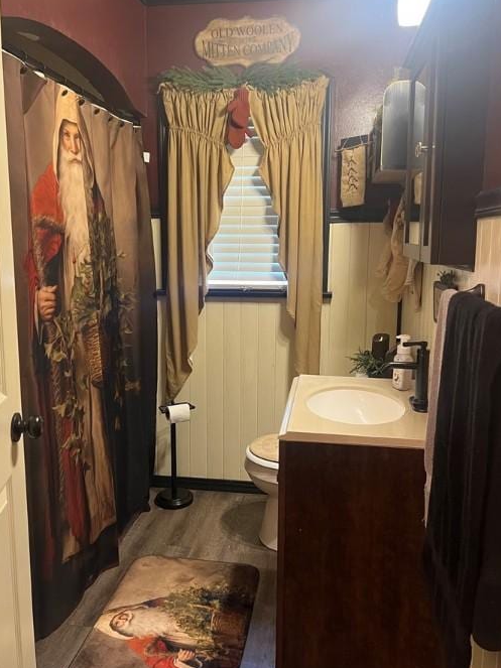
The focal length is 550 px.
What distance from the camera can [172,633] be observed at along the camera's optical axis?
6.50 ft

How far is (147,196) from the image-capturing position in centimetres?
273

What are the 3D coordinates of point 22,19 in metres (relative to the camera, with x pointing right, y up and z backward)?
(-0.72, 0.99, -1.73)

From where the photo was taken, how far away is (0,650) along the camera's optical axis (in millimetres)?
1219

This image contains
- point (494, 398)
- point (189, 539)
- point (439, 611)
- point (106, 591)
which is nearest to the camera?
point (494, 398)

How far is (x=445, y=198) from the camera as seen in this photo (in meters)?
1.29

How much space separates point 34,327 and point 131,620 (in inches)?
44.4

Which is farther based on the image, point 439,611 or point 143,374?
point 143,374

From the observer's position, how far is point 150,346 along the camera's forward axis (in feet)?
9.40

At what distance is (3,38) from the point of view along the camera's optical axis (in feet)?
6.13

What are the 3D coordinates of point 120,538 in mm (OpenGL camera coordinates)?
(-617, -970, -2633)

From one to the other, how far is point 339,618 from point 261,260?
182cm

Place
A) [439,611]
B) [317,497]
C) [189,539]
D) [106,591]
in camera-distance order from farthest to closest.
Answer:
1. [189,539]
2. [106,591]
3. [317,497]
4. [439,611]

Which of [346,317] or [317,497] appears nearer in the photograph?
[317,497]

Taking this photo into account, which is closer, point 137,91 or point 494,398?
point 494,398

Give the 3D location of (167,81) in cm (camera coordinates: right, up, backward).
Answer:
(-42, 128, -278)

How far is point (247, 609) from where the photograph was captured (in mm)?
2116

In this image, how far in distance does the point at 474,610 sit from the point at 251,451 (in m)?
1.58

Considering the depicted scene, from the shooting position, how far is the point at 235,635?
198 cm

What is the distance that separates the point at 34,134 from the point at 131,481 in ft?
5.34

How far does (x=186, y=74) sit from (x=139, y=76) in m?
0.24

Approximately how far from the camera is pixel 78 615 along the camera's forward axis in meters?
2.10

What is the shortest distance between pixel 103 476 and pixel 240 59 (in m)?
2.08
